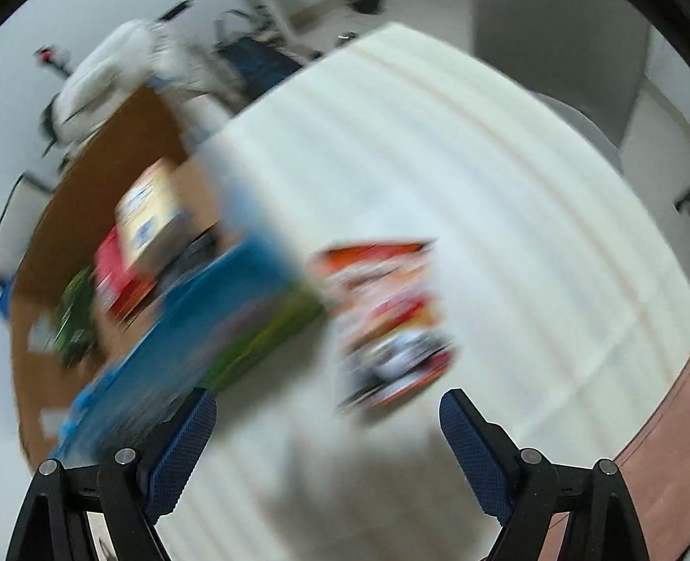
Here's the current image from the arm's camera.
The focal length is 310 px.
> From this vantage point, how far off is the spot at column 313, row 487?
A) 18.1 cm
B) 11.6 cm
A) 18.1 cm
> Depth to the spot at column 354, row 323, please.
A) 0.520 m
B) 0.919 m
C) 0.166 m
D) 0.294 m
C) 0.166 m
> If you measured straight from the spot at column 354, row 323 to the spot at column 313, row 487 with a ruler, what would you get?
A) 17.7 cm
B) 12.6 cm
B) 12.6 cm
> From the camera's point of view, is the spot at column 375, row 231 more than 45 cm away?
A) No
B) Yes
A) No
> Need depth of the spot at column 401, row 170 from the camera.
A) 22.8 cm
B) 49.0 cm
A) 22.8 cm
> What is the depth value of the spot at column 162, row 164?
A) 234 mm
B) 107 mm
A) 234 mm
